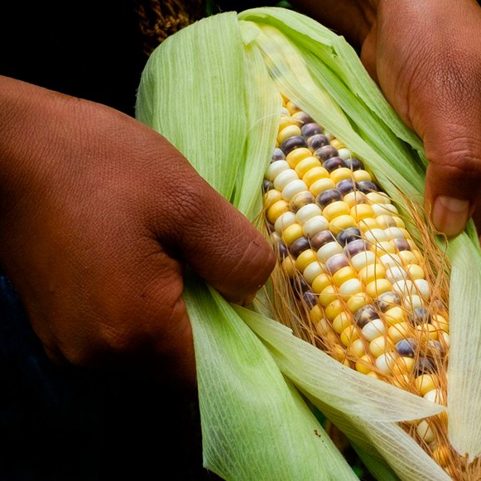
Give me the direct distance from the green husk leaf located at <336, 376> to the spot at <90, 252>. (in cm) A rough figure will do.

Roughly 10 cm.

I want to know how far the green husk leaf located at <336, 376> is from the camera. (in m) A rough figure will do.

0.44 m or so.

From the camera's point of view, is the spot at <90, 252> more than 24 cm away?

yes

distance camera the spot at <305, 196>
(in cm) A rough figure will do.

Around 48 cm.

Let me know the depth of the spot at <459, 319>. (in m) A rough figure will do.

The depth is 0.46 m.

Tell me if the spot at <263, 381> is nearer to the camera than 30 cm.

no

